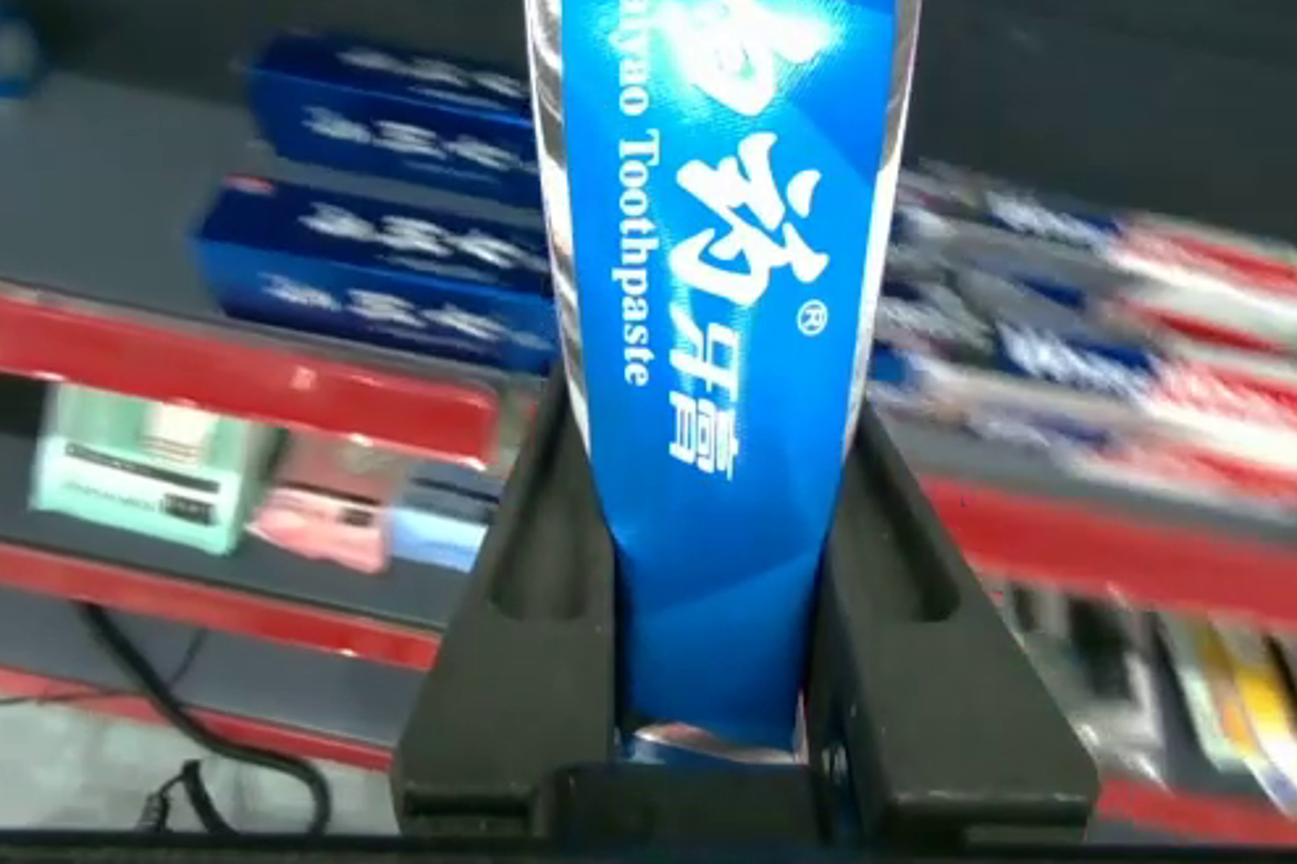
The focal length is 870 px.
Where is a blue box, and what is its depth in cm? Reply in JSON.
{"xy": [410, 116], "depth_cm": 41.3}
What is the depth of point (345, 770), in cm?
113.8
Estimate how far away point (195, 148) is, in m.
0.456
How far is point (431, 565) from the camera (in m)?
0.775
